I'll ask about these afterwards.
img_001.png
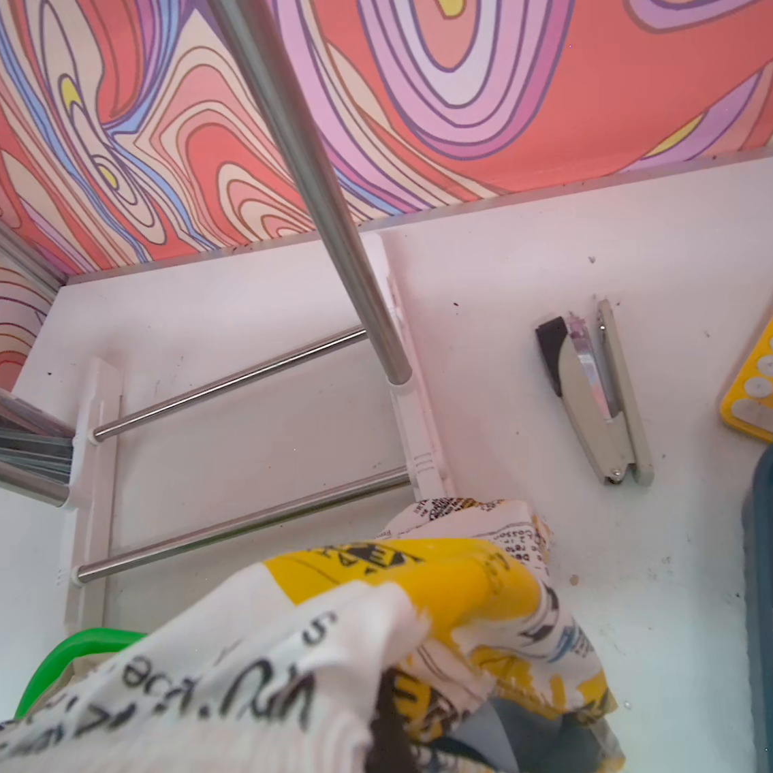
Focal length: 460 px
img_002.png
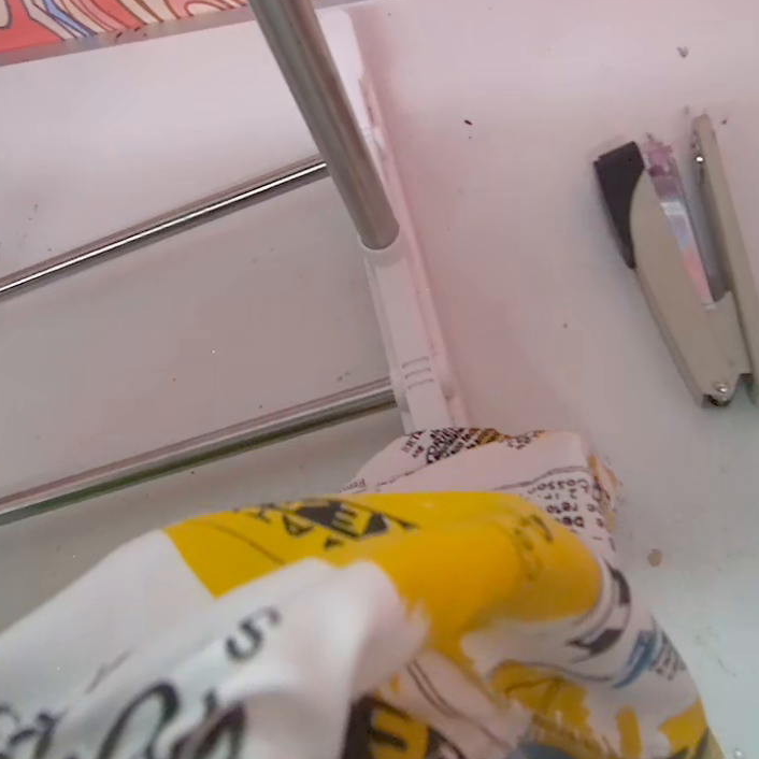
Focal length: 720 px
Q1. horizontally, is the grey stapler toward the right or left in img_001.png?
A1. right

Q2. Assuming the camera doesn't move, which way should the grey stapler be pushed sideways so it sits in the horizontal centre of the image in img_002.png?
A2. left

